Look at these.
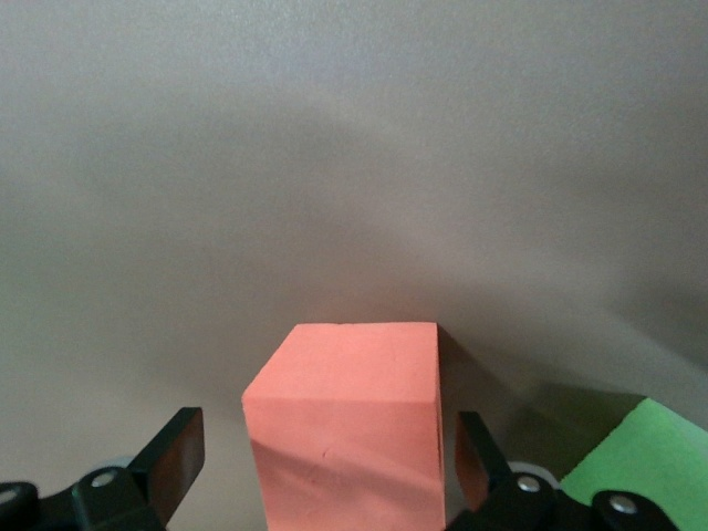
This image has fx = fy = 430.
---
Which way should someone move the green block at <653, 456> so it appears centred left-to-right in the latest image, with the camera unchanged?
left
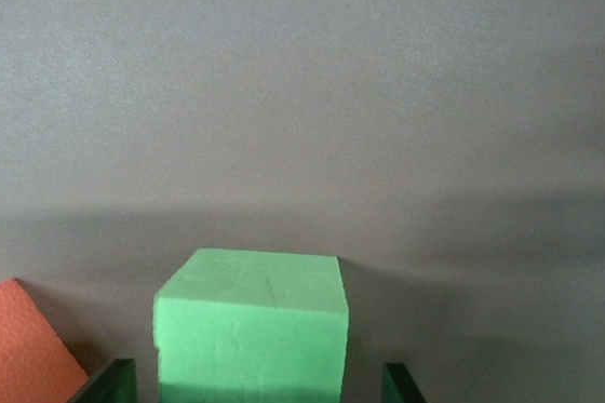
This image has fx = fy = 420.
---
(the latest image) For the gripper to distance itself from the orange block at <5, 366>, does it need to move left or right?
right
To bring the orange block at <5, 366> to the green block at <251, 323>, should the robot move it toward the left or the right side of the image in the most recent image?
right
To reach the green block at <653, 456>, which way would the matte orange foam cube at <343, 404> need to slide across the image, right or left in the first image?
right
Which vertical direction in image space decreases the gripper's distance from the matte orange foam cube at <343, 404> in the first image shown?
up
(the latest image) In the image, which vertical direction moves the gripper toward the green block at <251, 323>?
up
